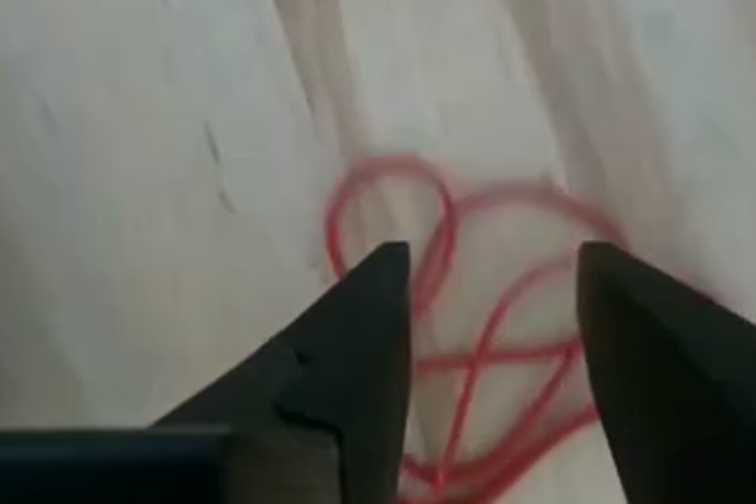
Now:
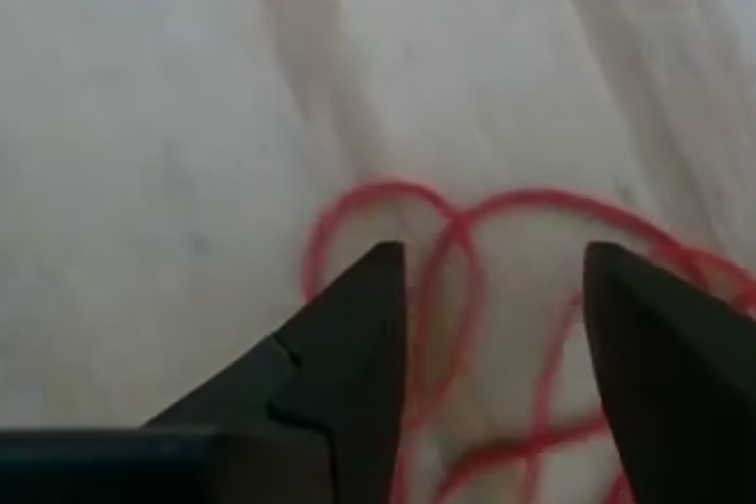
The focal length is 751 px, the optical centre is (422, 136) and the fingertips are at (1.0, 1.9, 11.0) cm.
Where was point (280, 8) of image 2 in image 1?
[299, 34]
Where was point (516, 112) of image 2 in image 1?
[470, 116]
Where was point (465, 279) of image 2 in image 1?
[425, 236]
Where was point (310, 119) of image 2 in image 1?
[317, 118]
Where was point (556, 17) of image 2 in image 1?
[505, 48]
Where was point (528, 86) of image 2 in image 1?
[480, 97]
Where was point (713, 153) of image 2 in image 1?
[618, 154]
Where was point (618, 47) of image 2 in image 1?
[550, 71]
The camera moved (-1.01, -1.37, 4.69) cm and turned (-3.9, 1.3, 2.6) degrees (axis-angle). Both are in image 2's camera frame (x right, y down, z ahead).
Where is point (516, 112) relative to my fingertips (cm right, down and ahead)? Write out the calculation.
Same point in image 1: (470, 116)
Lens distortion: small
Without the rotation = (470, 116) rotated by (3.9, -1.3, -2.6) degrees = (451, 63)
Parallax in x = 451 - 516 = -65 px
Pixels from centre = 451 - 422 = 29 px
Depth = (focal length * move right - pixels from centre * move ahead) / parallax = (751 * (-1.01) - 29 * 4.69) / (-65) = (-758.51 - 136.01) / (-65) = -894.52 / (-65) = 13.8 cm
Right of the camera = (x - centre x) * depth / focal length = (516 - 422) * 13.8 / 751 = 1.7 cm
Down from the camera = (y - centre y) * depth / focal length = (112 - 136) * 13.8 / 751 = -0.4 cm
From the fingertips = (right, down, depth) - fingertips = (1.7, -0.4, 13.8) - (1.0, 1.9, 11.0) = (0.7, -2.3, 2.8) cm
Between the fingers? no
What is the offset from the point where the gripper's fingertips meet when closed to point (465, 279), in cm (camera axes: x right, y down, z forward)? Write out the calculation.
Same point in image 1: (425, 236)
Lens distortion: small
Without the rotation = (425, 236) rotated by (3.9, -1.3, -2.6) degrees = (411, 185)
Parallax in y = 185 - 279 = -94 px
Pixels from centre = 185 - 136 = 49 px
Depth = (focal length * move down - pixels from centre * move ahead) / parallax = (751 * (-1.37) - 49 * 4.69) / (-94) = (-1028.87 - 229.81) / (-94) = -1258.68 / (-94) = 13.4 cm
Right of the camera = (x - centre x) * depth / focal length = (465 - 422) * 13.4 / 751 = 0.8 cm
Down from the camera = (y - centre y) * depth / focal length = (279 - 136) * 13.4 / 751 = 2.6 cm
From the fingertips = (right, down, depth) - fingertips = (0.8, 2.6, 13.4) - (1.0, 1.9, 11.0) = (-0.2, 0.7, 2.4) cm
Between the fingers? no
